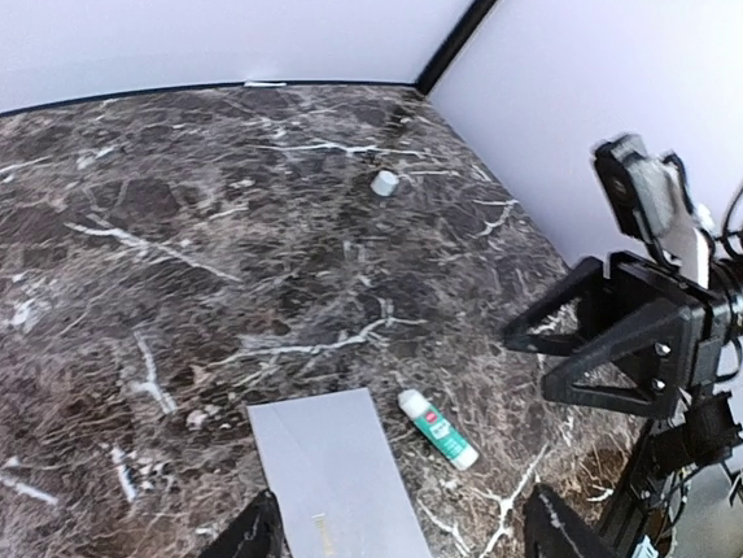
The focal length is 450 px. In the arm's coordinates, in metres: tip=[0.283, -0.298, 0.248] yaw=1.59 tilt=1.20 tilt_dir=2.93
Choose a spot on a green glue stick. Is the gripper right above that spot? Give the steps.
Green glue stick: at (429, 422)
Spot straight below the gripper: (227, 556)
Offset right in the picture ≈ 0.153 m
Offset up in the picture ≈ 0.130 m
Picture right, in the arm's axes = (cos(yaw), sin(yaw)) = (cos(1.59), sin(1.59)) = (-0.019, 1.000)
Picture up, in the arm's axes = (-sin(yaw), cos(yaw)) = (-1.000, -0.019)
Move = offset right * picture right + offset up * picture up = 0.153 * (-0.019, 1.000) + 0.130 * (-1.000, -0.019) = (-0.133, 0.151) m
New position = tip + move = (0.283, -0.298) + (-0.133, 0.151) = (0.150, -0.147) m
Distance to move = sqrt((-0.133)^2 + 0.151^2) = 0.201 m
Lined up (within 0.02 m)? 0.201 >= 0.02, so no
